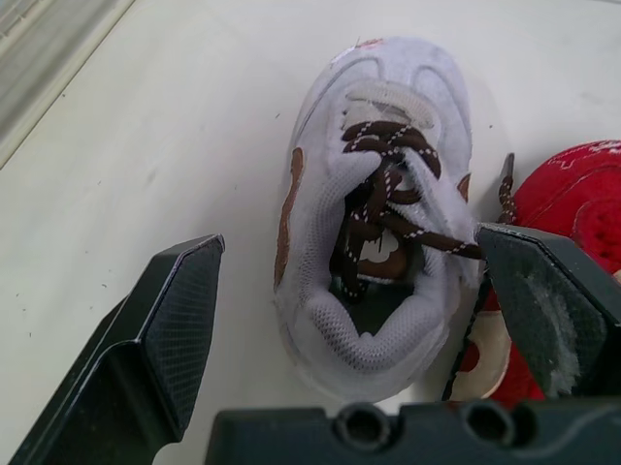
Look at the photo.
[INFO] farther-by pixel (x=492, y=268) vs pixel (x=170, y=316): 2.2 cm.
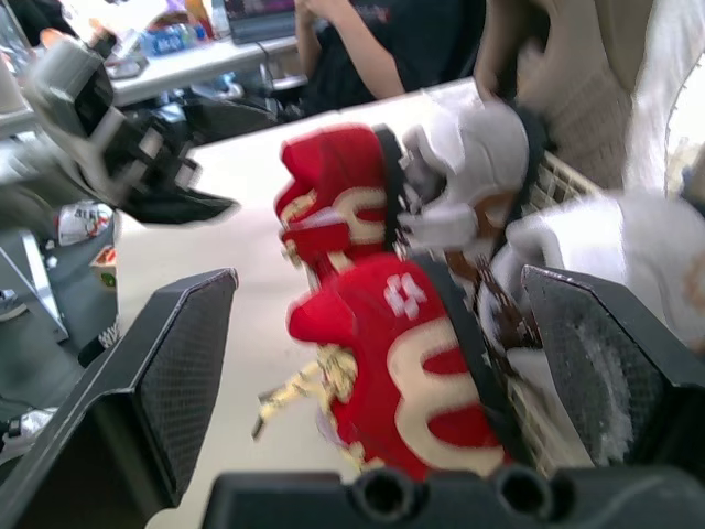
[INFO] farther-by pixel (x=564, y=132) vs pixel (x=205, y=309): 13.9 cm.
